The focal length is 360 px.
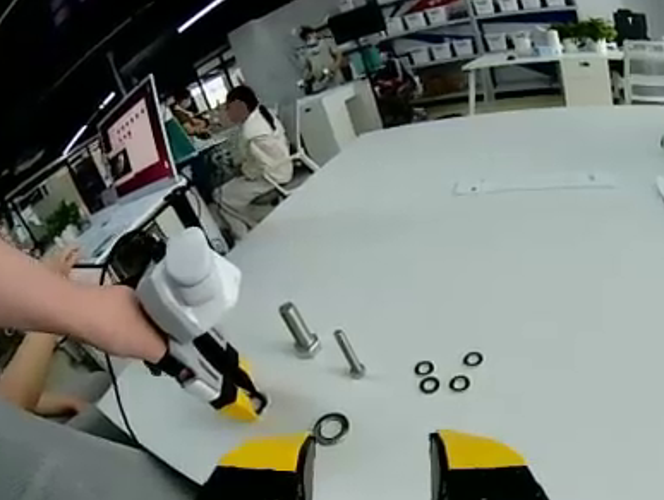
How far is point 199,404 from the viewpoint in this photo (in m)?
0.396

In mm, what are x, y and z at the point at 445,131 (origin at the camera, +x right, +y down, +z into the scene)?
(342, -369, 1026)

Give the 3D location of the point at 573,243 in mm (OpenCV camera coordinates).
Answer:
(320, -14, 400)

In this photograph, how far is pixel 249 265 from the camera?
68.4 centimetres

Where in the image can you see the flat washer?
(332,426)

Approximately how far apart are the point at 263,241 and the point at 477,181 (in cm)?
45.8

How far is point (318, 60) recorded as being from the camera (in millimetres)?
5132

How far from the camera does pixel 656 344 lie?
228mm

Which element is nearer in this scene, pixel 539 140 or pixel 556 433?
pixel 556 433

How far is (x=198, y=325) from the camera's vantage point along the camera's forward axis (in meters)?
0.278

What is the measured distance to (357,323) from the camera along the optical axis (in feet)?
1.408

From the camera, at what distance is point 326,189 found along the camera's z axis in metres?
0.900

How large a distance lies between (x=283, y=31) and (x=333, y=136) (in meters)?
3.476

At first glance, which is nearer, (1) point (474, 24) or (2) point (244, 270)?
(2) point (244, 270)

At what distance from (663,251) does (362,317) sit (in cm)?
41.0

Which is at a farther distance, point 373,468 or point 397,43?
point 397,43

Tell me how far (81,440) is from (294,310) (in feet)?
0.971

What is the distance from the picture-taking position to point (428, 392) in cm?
30.7
